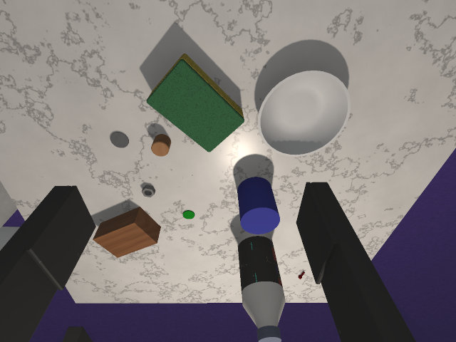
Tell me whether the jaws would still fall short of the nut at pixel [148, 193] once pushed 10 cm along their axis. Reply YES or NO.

YES

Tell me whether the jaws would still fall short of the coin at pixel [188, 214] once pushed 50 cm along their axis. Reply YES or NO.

NO

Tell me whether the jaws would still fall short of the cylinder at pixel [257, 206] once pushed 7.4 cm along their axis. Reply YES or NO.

YES

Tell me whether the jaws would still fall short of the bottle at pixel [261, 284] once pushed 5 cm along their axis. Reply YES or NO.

YES

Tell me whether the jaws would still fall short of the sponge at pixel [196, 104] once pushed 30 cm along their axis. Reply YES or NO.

NO

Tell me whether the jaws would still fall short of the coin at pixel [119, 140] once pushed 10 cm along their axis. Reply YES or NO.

YES

